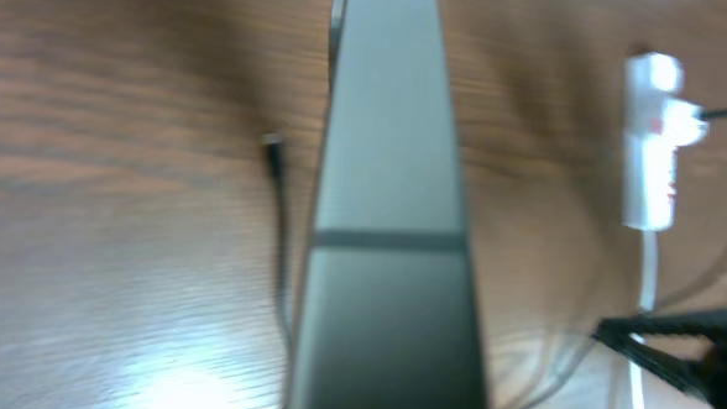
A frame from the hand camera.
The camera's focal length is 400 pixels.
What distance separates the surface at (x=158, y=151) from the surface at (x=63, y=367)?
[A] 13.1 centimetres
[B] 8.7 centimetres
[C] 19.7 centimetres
[A]
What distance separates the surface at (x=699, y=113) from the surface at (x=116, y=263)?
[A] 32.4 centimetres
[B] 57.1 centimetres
[B]
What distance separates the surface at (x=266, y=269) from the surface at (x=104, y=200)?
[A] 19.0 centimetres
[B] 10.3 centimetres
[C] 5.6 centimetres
[B]
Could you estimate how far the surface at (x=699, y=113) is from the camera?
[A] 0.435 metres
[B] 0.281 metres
[A]
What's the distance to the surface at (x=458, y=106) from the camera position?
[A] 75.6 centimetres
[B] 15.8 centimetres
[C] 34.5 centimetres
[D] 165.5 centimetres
[C]
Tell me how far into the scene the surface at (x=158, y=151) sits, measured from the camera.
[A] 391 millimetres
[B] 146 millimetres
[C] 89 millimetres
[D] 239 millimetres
[D]
